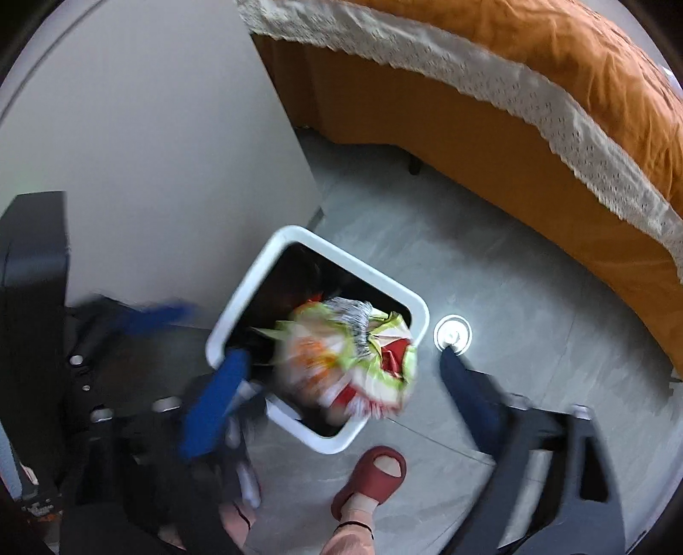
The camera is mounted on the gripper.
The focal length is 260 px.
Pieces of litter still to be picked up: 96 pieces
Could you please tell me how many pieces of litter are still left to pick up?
96 pieces
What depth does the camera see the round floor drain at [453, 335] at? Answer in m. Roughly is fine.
0.54 m
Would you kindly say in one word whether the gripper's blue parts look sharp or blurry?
Blurry
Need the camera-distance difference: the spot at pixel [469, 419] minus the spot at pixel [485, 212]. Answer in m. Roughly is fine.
-0.51 m
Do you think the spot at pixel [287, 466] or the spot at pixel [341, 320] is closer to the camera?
the spot at pixel [341, 320]
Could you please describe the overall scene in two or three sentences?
The view looks down on a grey floor where a dark bin with a white rim holds a crumpled, colourful wrapper, with dark gripper parts in the foreground. An orange cloth with a pale lacy trim hangs along the upper right, and a large pale panel stands on the left. A person's foot in a red slipper is visible near the bottom.
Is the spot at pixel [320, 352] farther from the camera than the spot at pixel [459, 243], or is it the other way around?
the spot at pixel [459, 243]
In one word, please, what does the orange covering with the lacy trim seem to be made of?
Fabric
